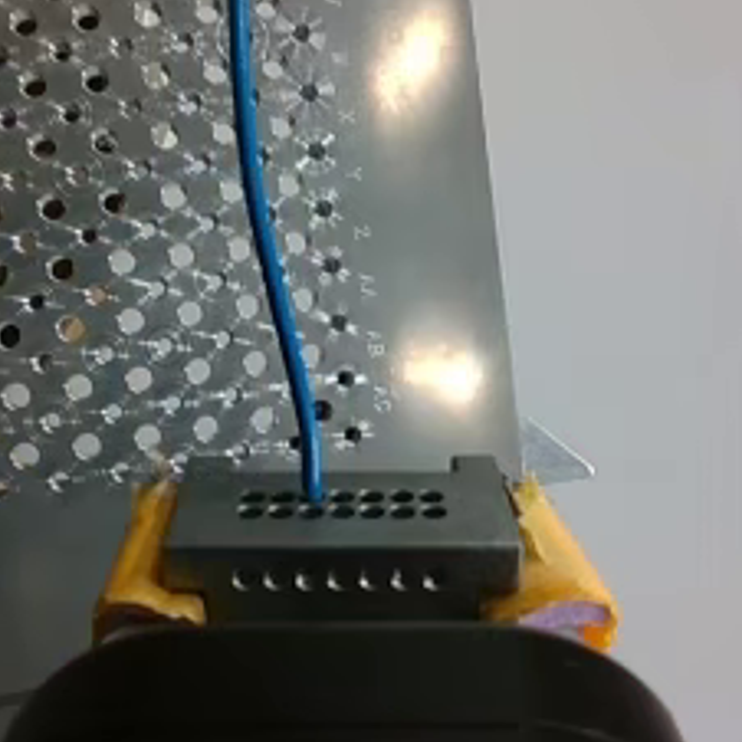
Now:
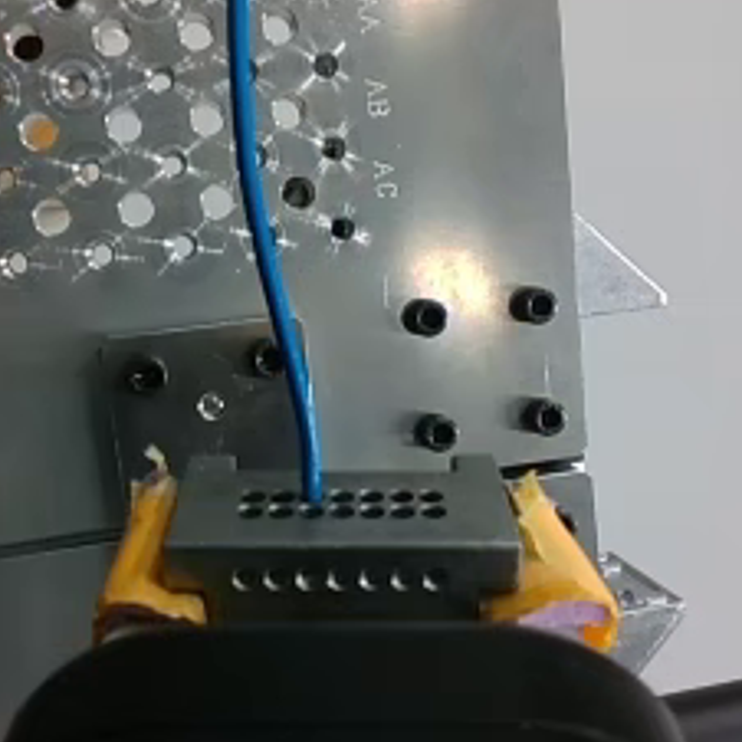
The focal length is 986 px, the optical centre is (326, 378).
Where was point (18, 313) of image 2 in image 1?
[66, 518]
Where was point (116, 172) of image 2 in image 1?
[140, 409]
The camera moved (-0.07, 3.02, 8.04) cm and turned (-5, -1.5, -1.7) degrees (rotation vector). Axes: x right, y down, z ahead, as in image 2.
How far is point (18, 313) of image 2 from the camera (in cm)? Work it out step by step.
In image 1: (66, 518)
Lens distortion: small
With the camera's turn undone = (66, 518) rotated by (5, 1.5, 1.7) degrees = (93, 423)
Parallax in y = 423 - 313 = 110 px
Pixels from centre = 423 - 378 = 45 px
Depth = (focal length × move down - pixels from centre × move ahead) / parallax = (986 × 3.02 - 45 × 8.04) / 110 = (2977.72 - 361.8) / 110 = 2615.92 / 110 = 23.8 cm
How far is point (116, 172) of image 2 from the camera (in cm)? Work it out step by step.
In image 1: (140, 409)
Lens distortion: small
With the camera's turn undone = (140, 409) rotated by (5, 1.5, 1.7) degrees = (167, 318)
Parallax in y = 318 - 172 = 146 px
Pixels from centre = 318 - 378 = -60 px
Depth = (focal length × move down - pixels from centre × move ahead) / parallax = (986 × 3.02 - (-60) × 8.04) / 146 = (2977.72 - (-482.4)) / 146 = 3460.12 / 146 = 23.7 cm
